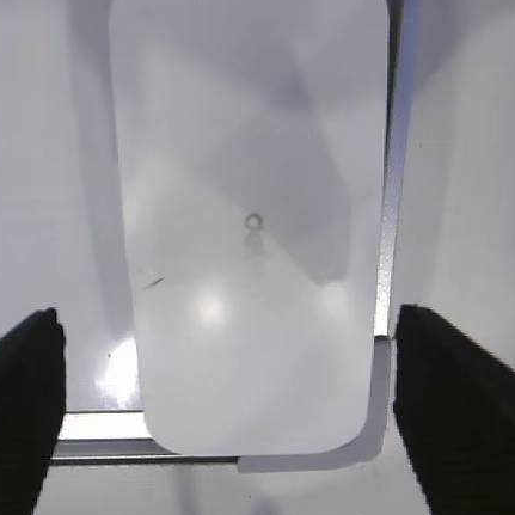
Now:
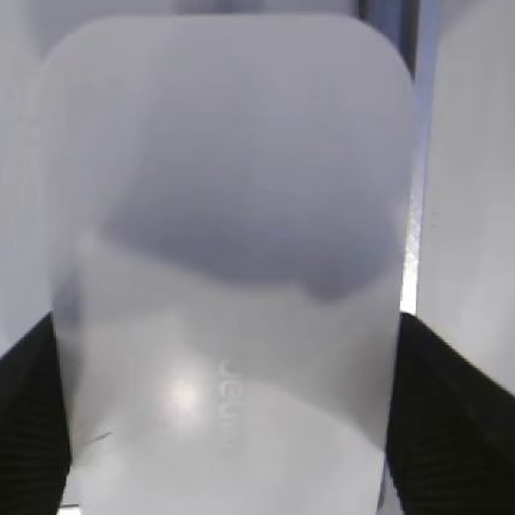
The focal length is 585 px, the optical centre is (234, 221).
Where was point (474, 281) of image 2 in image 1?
[460, 207]
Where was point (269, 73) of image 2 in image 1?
out of view
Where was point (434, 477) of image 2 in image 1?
on the gripper
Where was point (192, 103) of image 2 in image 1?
out of view
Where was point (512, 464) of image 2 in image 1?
on the gripper
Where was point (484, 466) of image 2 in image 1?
on the gripper
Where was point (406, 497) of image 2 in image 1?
on the gripper
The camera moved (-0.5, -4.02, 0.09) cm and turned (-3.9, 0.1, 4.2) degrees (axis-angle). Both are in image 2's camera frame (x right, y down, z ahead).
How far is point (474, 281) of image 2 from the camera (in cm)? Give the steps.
Same point in image 1: (460, 207)
Lens distortion: small
Without the rotation = (460, 207) rotated by (3.9, -0.1, -4.2) degrees = (457, 151)
Disparity in y = 151 - 281 = -130 px
Pixels from centre = 151 - 221 = -70 px
Depth = (focal length * move down - pixels from centre * move ahead) / disparity = (585 * (-4.02) - (-70) * 0.09) / (-130) = (-2351.7 - (-6.3)) / (-130) = -2345.4 / (-130) = 18.0 cm
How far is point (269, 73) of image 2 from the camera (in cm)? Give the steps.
Same point in image 1: out of view, so can't triangulate
Depth ≈ 8.9 cm
